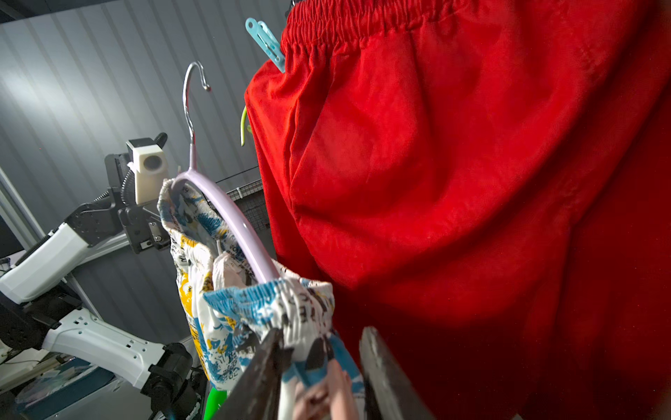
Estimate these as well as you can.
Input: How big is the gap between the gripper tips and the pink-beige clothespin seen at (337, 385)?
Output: 0.7in.
